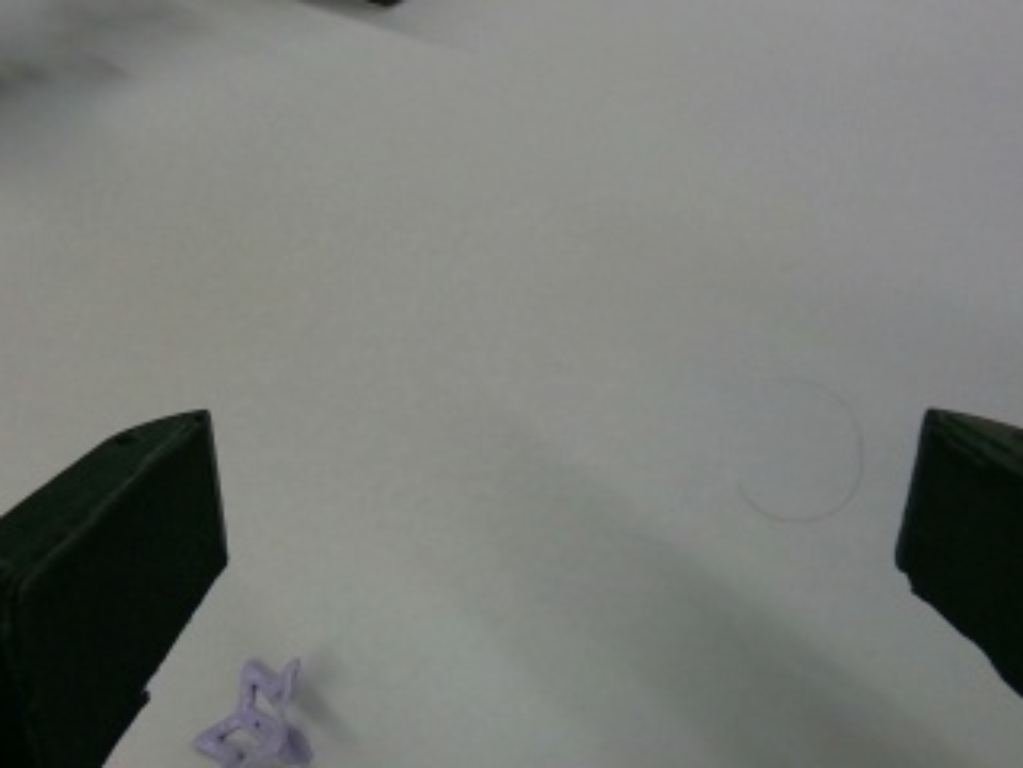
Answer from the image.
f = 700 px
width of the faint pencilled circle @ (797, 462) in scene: 0.026 meters.
